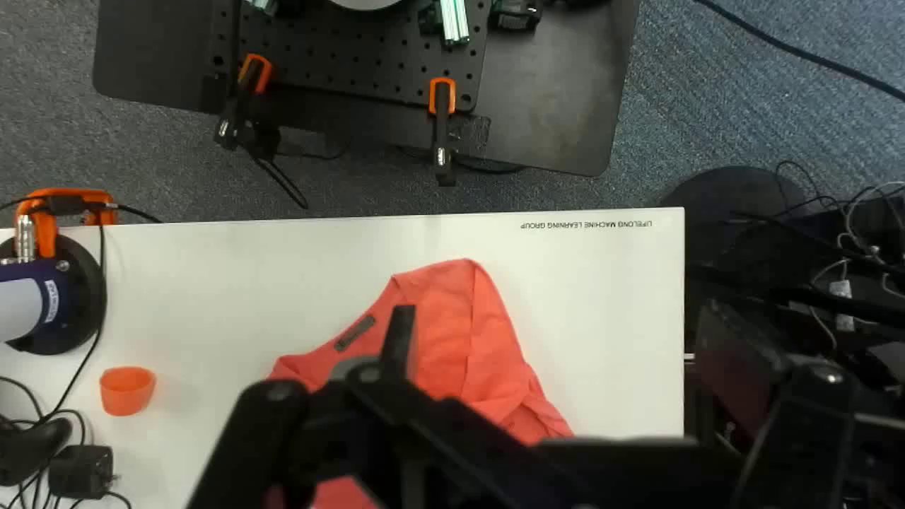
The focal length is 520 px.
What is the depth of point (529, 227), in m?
0.63
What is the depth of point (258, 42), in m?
0.58
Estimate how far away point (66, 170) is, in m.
1.48
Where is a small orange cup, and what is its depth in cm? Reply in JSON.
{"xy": [127, 382], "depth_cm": 65.8}
